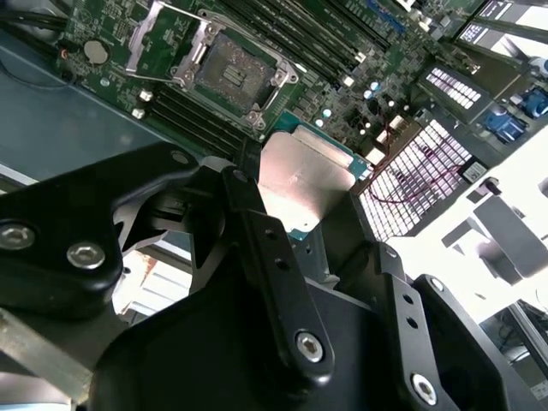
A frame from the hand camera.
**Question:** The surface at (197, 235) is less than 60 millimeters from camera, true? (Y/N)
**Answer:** N

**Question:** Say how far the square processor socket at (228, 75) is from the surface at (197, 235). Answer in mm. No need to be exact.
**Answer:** 244 millimeters

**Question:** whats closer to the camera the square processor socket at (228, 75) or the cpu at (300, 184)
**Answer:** the cpu

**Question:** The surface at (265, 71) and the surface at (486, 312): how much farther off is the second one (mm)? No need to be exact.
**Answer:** 230 millimeters

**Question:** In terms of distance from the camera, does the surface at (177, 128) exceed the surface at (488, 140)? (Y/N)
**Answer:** Y

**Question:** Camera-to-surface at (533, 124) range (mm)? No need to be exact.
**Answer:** 199 millimeters

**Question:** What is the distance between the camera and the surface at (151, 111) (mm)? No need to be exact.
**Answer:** 332 millimeters

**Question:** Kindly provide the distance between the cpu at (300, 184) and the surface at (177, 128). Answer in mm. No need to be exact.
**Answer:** 232 millimeters

